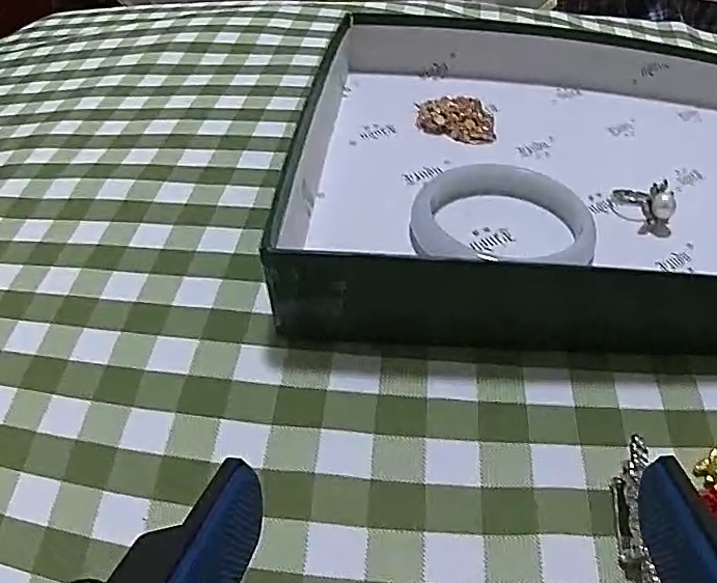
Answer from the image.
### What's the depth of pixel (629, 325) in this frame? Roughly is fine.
About 18 centimetres.

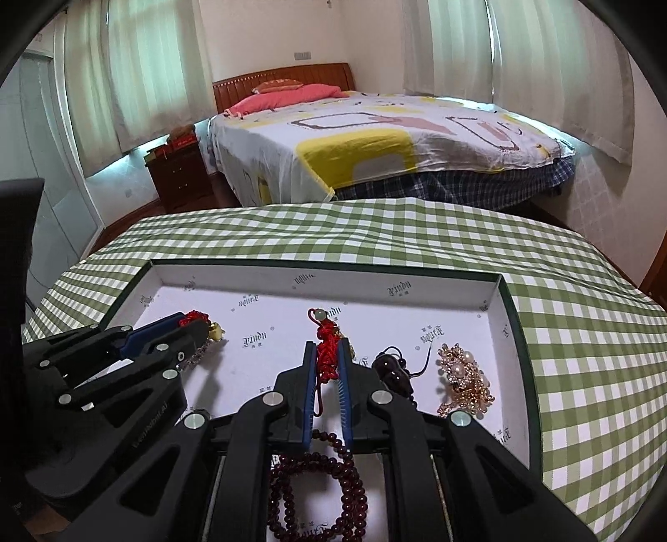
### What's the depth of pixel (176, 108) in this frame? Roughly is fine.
About 146 centimetres.

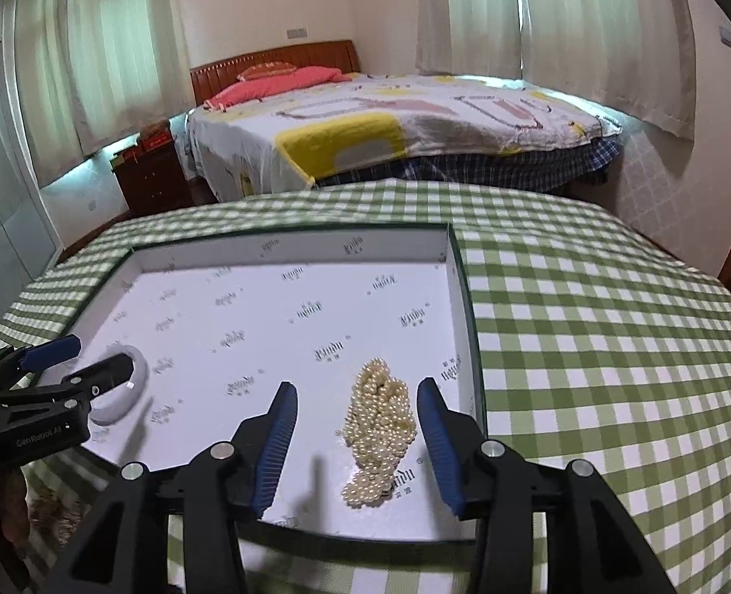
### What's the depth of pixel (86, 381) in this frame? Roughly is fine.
About 11 centimetres.

